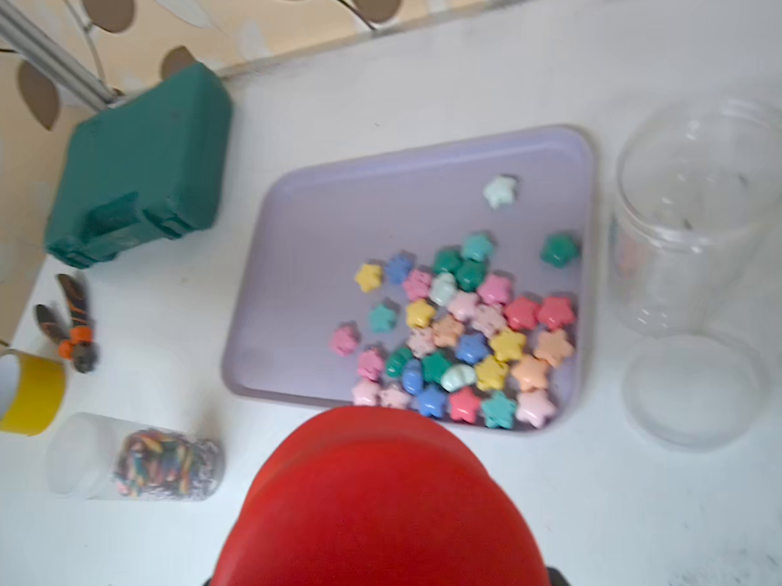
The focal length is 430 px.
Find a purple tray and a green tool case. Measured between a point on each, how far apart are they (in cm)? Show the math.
Purple tray: at (350, 212), depth ~ 40.8 cm
Green tool case: at (143, 170), depth ~ 49.8 cm
Gap across the image ~ 25.2 cm
Depth gap = 49.8 - 40.8 = 9.0 cm
Distance = sqrt(gap across the image**2 + depth gap**2) = sqrt(25.2**2 + 9.0**2) = 26.8 cm
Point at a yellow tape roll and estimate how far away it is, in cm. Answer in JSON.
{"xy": [26, 380], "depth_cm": 50.1}
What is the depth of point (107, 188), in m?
0.523
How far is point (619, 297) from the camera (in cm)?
27.8
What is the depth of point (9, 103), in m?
0.636
